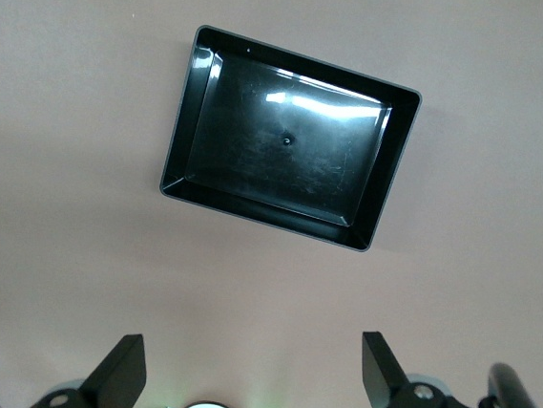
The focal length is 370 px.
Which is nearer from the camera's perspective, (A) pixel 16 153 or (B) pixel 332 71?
(B) pixel 332 71

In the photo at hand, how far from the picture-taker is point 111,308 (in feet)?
2.27

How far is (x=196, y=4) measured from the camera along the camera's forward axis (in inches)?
22.89

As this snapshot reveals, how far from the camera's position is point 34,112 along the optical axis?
62.0 cm

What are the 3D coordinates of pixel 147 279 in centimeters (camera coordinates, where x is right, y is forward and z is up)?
(-22.6, 67.7, -13.8)

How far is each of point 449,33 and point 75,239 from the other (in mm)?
721

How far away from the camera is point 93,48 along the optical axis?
59.8cm

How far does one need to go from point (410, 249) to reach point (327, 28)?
39.9cm

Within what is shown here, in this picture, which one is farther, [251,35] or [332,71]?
[251,35]

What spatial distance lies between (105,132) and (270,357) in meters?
0.50

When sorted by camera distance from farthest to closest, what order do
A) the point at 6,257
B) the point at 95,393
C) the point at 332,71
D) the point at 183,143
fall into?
the point at 6,257 > the point at 183,143 > the point at 332,71 > the point at 95,393

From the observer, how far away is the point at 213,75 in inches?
23.73

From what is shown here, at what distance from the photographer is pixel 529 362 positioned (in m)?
0.69

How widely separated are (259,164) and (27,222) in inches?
16.82

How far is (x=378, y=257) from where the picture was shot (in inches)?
25.78

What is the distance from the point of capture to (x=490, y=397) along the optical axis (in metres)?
0.10

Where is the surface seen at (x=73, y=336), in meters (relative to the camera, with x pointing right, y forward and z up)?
(-0.377, 0.706, -0.253)

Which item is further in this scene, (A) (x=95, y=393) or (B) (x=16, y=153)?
(B) (x=16, y=153)

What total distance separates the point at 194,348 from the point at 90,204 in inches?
12.88

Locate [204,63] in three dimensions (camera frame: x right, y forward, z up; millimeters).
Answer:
(-102, 564, 214)

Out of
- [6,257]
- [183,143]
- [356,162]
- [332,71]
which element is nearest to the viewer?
[332,71]

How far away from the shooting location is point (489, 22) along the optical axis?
0.57 metres

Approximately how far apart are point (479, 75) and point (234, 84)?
0.40 metres
